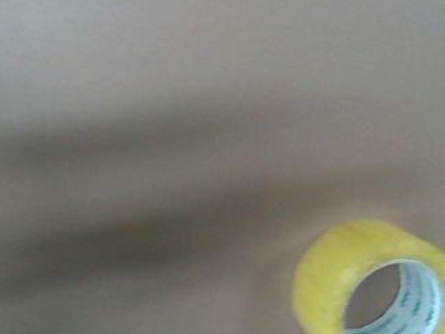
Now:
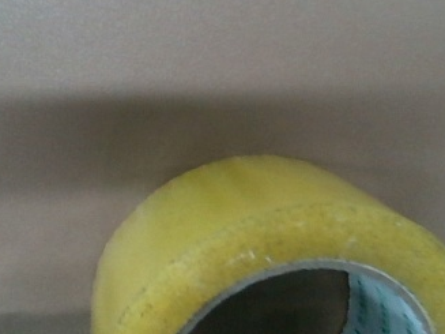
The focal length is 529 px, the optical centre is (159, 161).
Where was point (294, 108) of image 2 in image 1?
[373, 198]
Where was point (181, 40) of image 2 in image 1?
[328, 179]
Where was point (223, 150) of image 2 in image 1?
[346, 219]
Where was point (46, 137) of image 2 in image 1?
[280, 224]
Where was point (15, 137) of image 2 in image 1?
[268, 225]
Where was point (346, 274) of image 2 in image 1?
[400, 263]
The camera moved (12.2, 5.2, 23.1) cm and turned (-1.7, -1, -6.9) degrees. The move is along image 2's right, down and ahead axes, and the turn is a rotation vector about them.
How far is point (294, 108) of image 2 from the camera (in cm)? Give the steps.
In image 1: (373, 198)
Lens distortion: small
Without the rotation = (373, 198) rotated by (1.7, 1, 6.9) degrees = (378, 209)
Disparity in y = 209 − 108 = 101 px
Pixels from centre = 209 − 161 = 48 px
Depth = (focal length × move down − pixels from centre × move ahead) / disparity = (529 × 5.2 − 48 × 23.1) / 101 = (2750.8 − 1108.8) / 101 = 1642 / 101 = 16.3 cm
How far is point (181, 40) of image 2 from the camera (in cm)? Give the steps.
In image 1: (328, 179)
Lens distortion: small
Without the rotation = (328, 179) rotated by (1.7, 1, 6.9) degrees = (336, 184)
Disparity in x = 336 − 181 = 155 px
Pixels from centre = 336 − 159 = 177 px
Depth = (focal length × move right − pixels from centre × move ahead) / disparity = (529 × 12.2 − 177 × 23.1) / 155 = (6453.8 − 4088.7) / 155 = 2365.1 / 155 = 15.3 cm
